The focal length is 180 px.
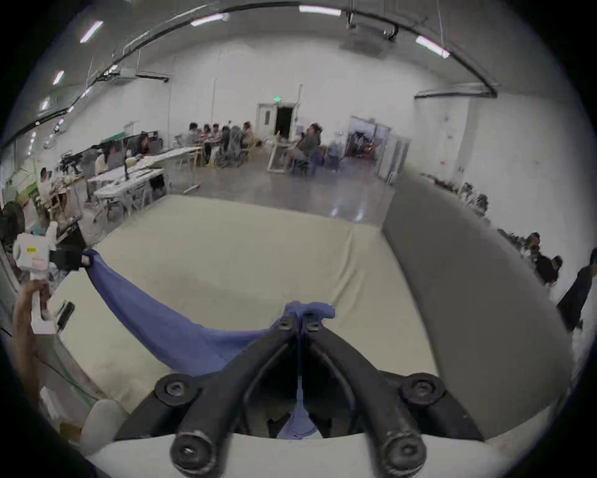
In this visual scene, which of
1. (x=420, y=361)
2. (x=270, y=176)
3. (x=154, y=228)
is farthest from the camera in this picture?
(x=270, y=176)

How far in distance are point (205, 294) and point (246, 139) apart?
502.4cm

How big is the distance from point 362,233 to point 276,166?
13.427 ft

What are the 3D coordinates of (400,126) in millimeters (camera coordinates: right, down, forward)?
(3937, -4342, 5200)

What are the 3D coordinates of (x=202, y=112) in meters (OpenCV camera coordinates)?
(-3.977, -5.249, 5.390)

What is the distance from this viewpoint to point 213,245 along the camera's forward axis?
2.934 ft

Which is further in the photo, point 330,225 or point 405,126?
point 405,126

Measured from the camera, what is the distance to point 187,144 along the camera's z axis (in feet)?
11.81

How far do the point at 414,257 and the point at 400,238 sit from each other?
0.22 m

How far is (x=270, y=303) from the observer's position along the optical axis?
2.154 feet

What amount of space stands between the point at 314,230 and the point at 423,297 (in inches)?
30.20

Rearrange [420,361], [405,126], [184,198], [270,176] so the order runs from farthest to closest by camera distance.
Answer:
[405,126] → [270,176] → [184,198] → [420,361]

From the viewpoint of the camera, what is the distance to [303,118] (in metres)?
5.55

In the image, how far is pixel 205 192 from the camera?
2788 millimetres

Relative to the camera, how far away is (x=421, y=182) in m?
0.82

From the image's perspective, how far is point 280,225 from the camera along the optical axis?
3.823ft

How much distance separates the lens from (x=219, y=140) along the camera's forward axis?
3.92 metres

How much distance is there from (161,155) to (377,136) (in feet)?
23.89

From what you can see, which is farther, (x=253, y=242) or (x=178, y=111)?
(x=178, y=111)

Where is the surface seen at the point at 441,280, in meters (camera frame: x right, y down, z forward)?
(0.605, 0.176, 0.577)

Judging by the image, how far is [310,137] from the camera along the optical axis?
11.661ft

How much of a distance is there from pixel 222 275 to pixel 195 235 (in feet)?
1.26

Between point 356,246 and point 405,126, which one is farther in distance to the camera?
point 405,126
